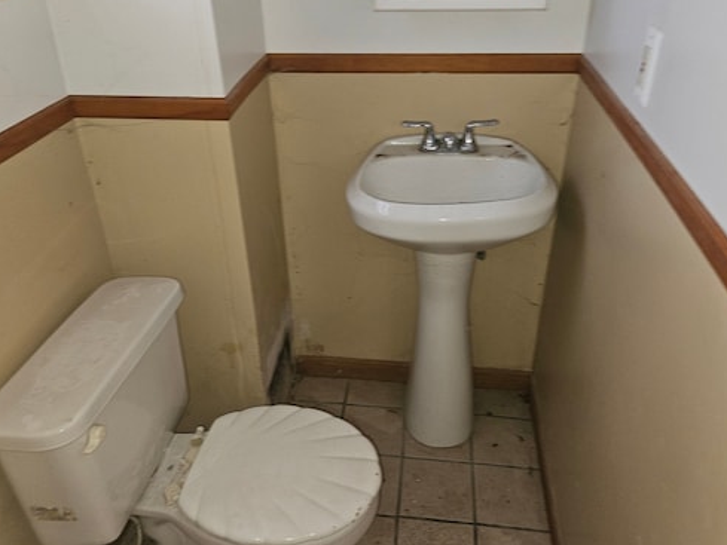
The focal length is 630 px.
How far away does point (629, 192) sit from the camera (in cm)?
111

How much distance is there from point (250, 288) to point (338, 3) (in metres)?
0.72

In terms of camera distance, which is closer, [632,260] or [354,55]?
[632,260]

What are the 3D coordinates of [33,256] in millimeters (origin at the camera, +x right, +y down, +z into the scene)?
(-627, -32, 1206)

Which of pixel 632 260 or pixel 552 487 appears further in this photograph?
pixel 552 487

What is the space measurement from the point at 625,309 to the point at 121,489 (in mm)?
980

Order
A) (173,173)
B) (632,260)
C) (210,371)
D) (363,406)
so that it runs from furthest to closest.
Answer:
(363,406), (210,371), (173,173), (632,260)

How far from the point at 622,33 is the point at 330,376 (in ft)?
4.44

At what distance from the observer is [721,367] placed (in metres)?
0.74

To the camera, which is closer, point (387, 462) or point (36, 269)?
point (36, 269)

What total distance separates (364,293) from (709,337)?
4.05ft

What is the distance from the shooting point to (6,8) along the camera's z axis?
1.11 m

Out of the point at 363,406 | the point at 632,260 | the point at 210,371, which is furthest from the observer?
the point at 363,406

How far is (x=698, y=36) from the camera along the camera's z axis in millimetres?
843

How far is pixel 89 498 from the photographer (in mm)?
1130

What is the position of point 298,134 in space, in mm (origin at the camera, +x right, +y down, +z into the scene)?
(-175, -372, 1688)

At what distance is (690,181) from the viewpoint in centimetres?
85

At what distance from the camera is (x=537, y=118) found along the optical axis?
1.61 metres

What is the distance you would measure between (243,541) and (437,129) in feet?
3.51

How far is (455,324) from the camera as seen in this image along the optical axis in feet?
5.56

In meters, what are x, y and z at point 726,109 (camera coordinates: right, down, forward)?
(0.44, -0.20, 0.75)

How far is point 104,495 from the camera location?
1.15 metres

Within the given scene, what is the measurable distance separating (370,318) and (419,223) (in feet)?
2.30
